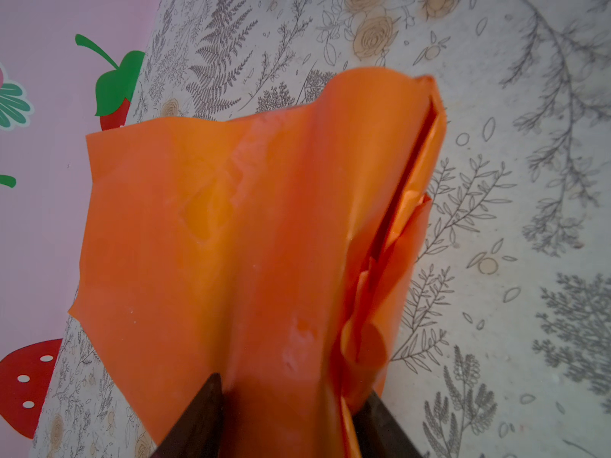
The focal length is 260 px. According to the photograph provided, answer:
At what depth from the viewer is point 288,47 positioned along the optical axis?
213mm

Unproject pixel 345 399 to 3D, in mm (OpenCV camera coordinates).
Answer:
(10, 40, 64)

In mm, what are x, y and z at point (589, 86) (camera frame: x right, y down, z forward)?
(118, -56, 117)

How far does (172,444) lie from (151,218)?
95mm

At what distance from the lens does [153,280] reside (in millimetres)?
115

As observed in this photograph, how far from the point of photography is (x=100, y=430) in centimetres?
25.5

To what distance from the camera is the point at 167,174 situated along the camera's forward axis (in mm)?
123

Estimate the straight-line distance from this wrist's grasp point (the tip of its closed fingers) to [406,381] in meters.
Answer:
0.067

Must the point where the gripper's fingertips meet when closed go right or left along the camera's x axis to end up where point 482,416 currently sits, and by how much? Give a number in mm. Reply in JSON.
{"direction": "right", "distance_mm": 82}

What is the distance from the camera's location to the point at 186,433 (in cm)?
6.3

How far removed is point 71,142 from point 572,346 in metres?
0.519

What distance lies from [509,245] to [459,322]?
3.9 centimetres

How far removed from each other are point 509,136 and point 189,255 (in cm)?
15.7

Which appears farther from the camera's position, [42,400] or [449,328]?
[42,400]

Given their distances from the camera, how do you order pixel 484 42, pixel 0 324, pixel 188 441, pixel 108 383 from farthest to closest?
pixel 0 324 → pixel 108 383 → pixel 484 42 → pixel 188 441

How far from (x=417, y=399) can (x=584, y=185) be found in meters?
0.111

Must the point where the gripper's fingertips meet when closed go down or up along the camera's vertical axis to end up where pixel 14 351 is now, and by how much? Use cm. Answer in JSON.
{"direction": "down", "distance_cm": 10.9}

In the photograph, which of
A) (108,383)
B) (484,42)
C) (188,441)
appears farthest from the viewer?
(108,383)

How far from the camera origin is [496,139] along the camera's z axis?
129 millimetres

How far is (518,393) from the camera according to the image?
4.28 inches

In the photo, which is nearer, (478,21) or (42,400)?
(478,21)

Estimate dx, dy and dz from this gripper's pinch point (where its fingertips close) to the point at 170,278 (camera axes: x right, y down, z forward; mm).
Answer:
(-55, -33, 18)

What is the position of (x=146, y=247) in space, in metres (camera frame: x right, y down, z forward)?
(-0.078, 0.009, 0.122)

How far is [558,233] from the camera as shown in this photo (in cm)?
11.2

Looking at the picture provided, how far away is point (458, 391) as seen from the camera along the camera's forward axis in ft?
0.387
